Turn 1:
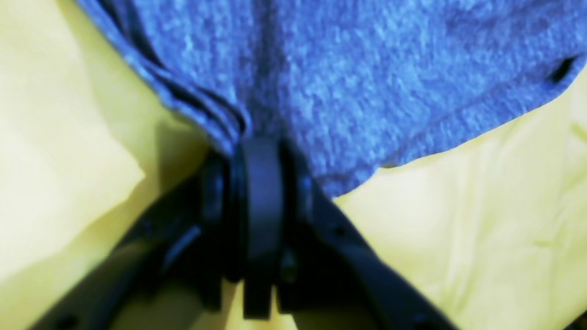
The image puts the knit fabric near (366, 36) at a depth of one hundred thirty-two millimetres.
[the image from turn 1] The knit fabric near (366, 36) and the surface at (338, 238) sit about seventy-five millimetres from each other.
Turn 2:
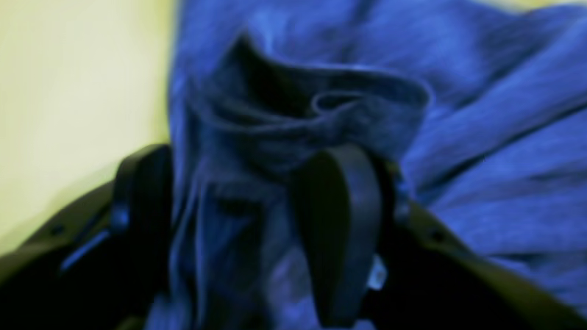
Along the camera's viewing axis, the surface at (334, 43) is one hundred thirty millimetres out.
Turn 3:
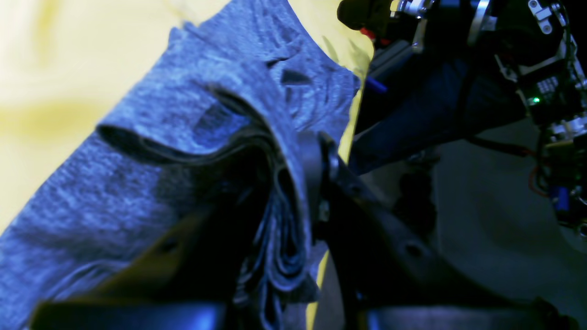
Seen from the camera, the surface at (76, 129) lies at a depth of one hundred fifty-six millimetres.
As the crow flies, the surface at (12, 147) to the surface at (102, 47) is ninety-three millimetres.
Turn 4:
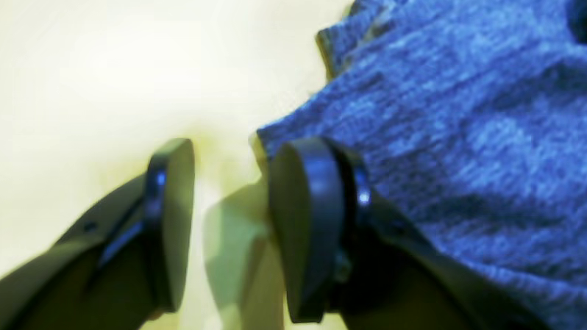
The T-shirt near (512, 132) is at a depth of one hundred thirty millimetres.
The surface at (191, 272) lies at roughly one hundred sixteen millimetres from the camera.
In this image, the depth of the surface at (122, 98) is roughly one hundred eleven millimetres.
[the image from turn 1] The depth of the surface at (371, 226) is one hundred fifty-five millimetres.
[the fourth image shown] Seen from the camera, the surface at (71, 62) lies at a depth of one hundred six millimetres.
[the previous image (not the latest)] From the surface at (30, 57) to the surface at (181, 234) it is one hundred eighty-six millimetres.
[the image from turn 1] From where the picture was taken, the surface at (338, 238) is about eighty-four millimetres away.
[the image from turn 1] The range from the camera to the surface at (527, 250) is two hundred nineteen millimetres.
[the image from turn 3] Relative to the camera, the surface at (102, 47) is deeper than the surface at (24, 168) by forty-eight millimetres.
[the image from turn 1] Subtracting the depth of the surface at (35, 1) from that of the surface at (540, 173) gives one hundred twenty-six millimetres.
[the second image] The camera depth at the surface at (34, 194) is one hundred two millimetres.
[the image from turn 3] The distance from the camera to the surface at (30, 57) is one hundred fifty-four millimetres.
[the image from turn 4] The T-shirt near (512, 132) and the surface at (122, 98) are one hundred seventeen millimetres apart.
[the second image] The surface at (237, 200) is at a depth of one hundred twelve millimetres.
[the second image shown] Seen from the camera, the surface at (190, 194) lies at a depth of one hundred seven millimetres.
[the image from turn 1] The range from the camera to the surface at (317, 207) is ninety-three millimetres.
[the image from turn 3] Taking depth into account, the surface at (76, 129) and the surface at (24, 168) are thirty-four millimetres apart.
